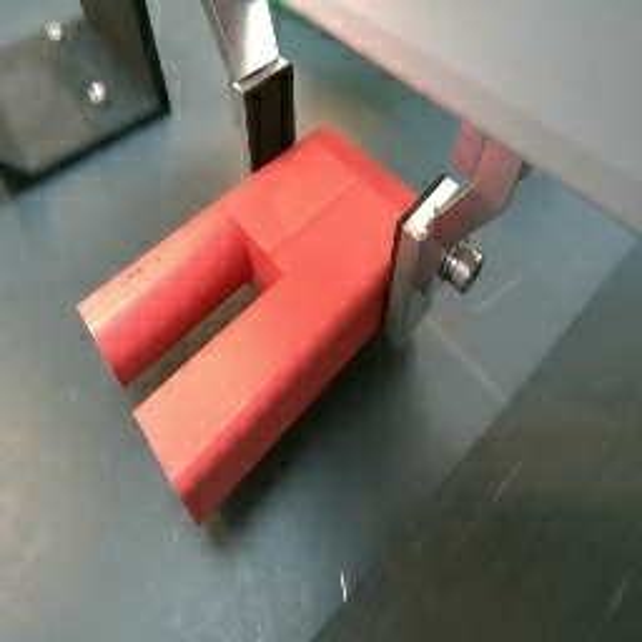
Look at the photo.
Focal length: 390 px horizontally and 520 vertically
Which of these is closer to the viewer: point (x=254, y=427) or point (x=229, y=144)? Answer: Point (x=254, y=427).
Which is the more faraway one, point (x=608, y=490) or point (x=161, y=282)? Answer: Point (x=161, y=282).
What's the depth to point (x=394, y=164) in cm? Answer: 20.0 centimeters.
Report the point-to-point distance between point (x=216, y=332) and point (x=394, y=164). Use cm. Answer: 11.2 centimeters.
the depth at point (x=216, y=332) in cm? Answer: 15.2 centimeters.
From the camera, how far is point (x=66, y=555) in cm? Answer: 11.6 centimeters.
